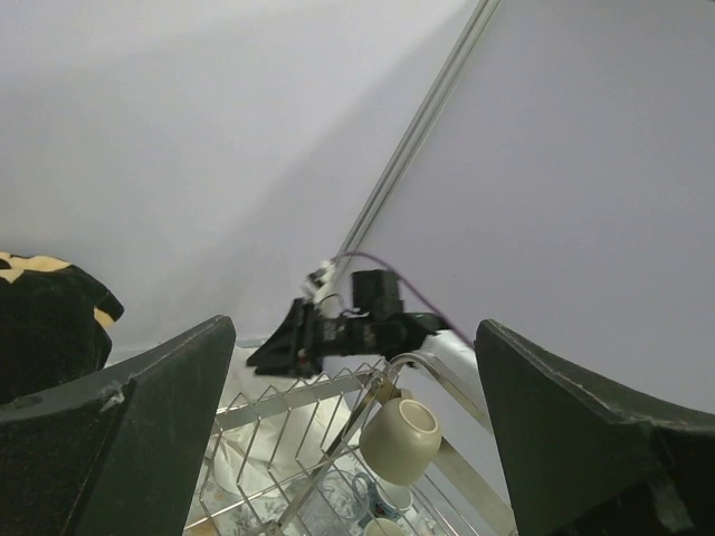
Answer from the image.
How far does the surface at (x=468, y=133) lie from the point of view of this shot in inches? Answer in JSON.

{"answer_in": 33.7}

Tell which is farther away: the surface at (x=299, y=472) or the surface at (x=85, y=335). Answer in JSON.

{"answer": "surface at (x=299, y=472)"}

What's farther from the viewpoint: the surface at (x=554, y=80) or the surface at (x=114, y=306)? Answer in JSON.

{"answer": "surface at (x=554, y=80)"}

I'd like the distance from the camera to the surface at (x=212, y=82). Give it in inches. Answer in JSON.

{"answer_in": 24.1}

Report the point-to-point distance between the surface at (x=114, y=306) and the surface at (x=212, y=82). Give it in inches. Answer in JSON.

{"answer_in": 14.0}

what is distance of the surface at (x=488, y=113) to the camera
Give it in inches. Answer in JSON.

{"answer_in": 32.7}

